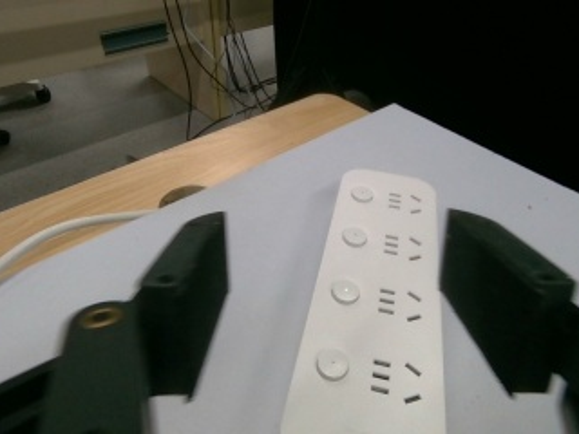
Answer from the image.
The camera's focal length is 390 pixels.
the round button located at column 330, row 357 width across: 1.4 cm
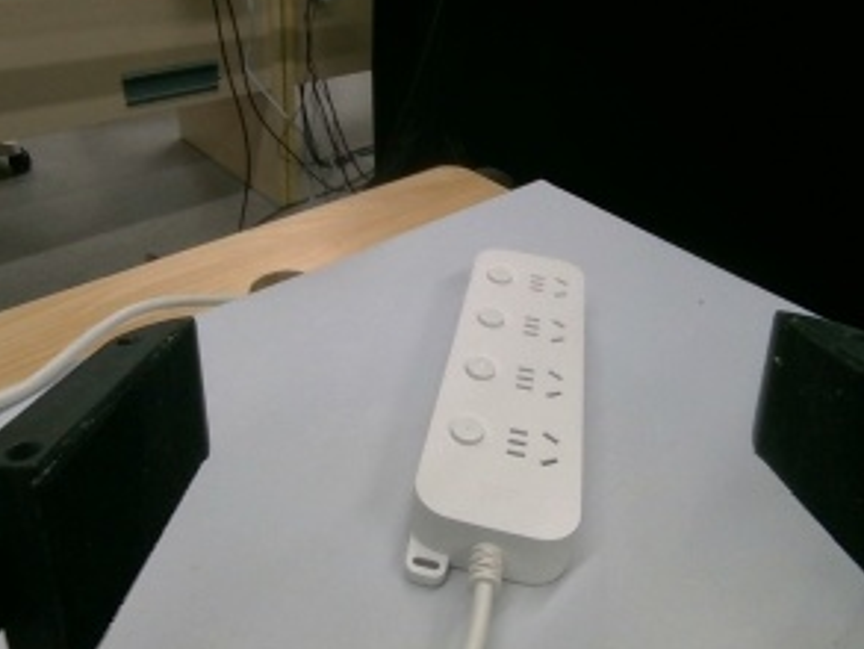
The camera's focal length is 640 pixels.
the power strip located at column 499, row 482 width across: 6.7 cm
